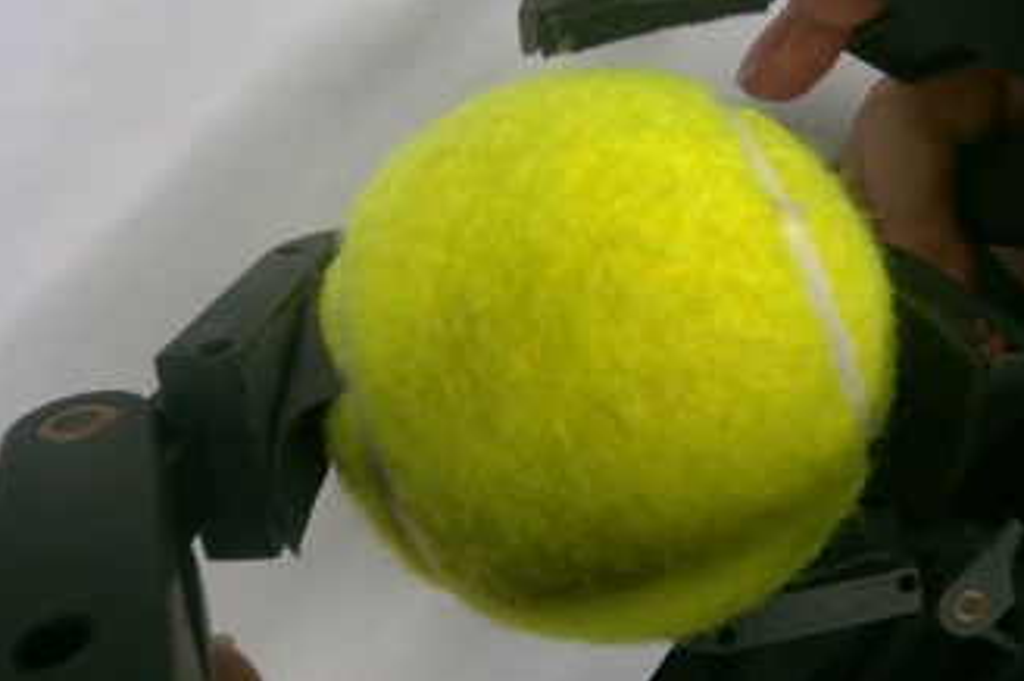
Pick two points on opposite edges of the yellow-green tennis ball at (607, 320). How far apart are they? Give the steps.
True size ≈ 5.2 cm
Edges: (607, 73), (607, 638)
Size in pixels = 638 - 73 = 565 px
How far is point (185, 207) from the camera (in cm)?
14.4
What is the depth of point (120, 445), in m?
0.063
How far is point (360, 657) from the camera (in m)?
0.163
